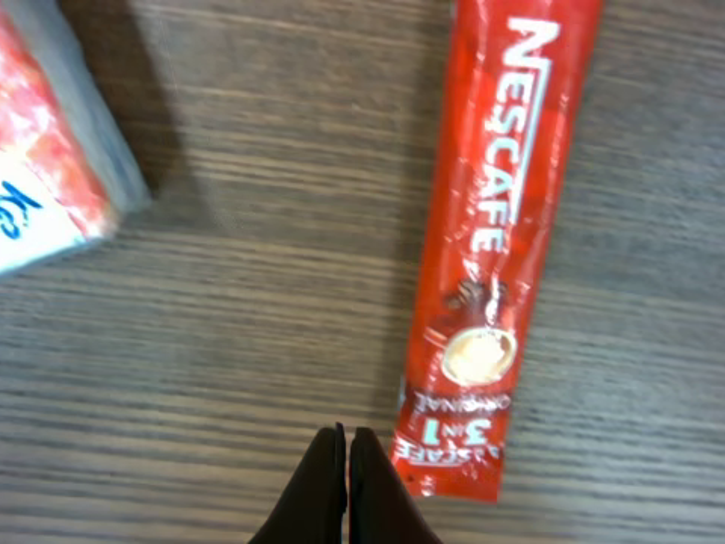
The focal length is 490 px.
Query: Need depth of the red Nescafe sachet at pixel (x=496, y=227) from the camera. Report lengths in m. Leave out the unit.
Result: 0.105
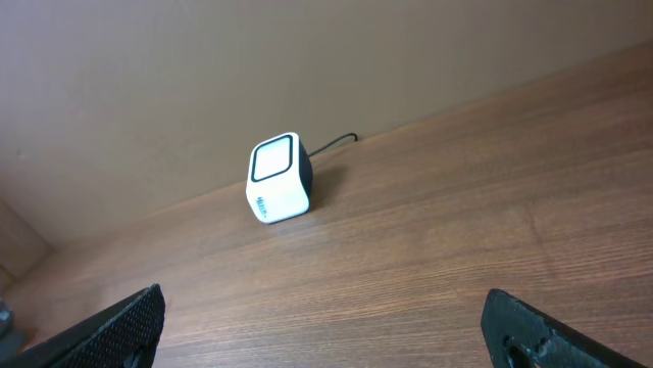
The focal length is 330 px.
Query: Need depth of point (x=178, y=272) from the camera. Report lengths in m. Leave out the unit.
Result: 0.506
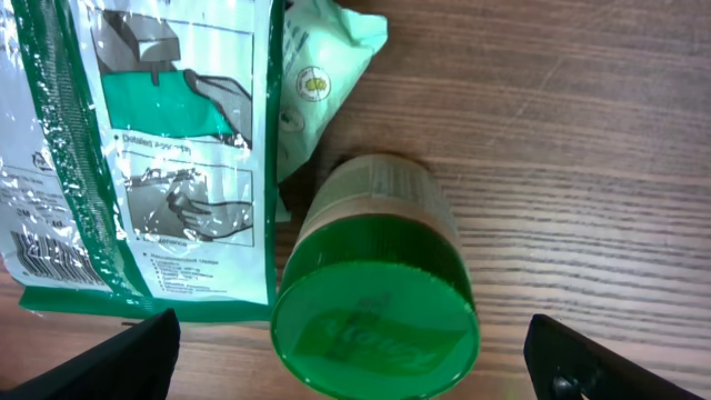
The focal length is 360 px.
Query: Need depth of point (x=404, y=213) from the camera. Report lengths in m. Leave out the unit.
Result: 0.118
